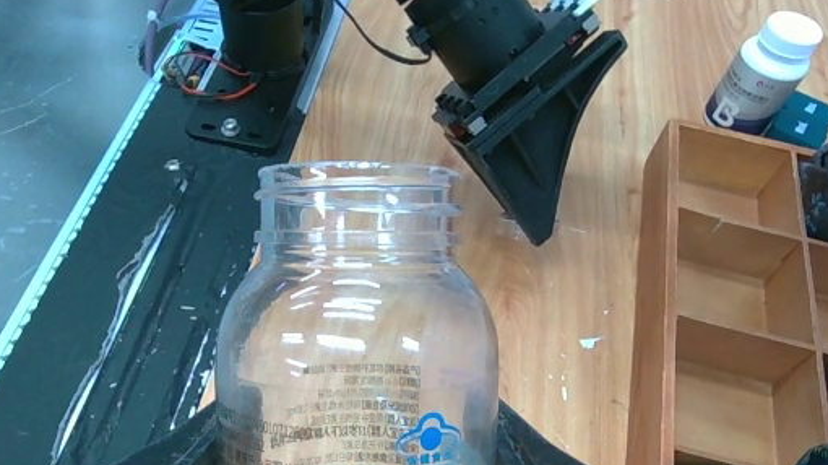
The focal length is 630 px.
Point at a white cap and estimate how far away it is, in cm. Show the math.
Location: (789, 34)
Endpoints: (766, 23), (816, 47)
Size in the image = √((816 - 766)² + (47 - 23)²) = 55 px
Real size ≈ 3.8 cm
Distance from the camera = focal length · real size / size in the image = 630 · 3.8 / 55 = 43.5 cm
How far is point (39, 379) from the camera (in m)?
0.361
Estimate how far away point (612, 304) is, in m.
0.421
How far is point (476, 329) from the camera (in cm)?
10.3
